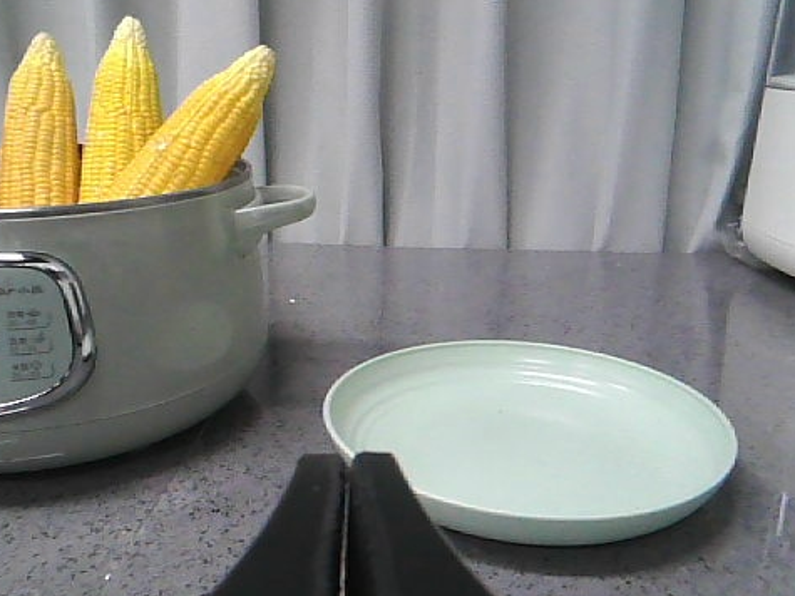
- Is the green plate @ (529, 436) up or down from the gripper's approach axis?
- Move the gripper down.
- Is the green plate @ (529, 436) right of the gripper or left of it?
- Hmm, right.
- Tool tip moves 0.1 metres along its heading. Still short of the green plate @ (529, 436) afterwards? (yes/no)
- yes
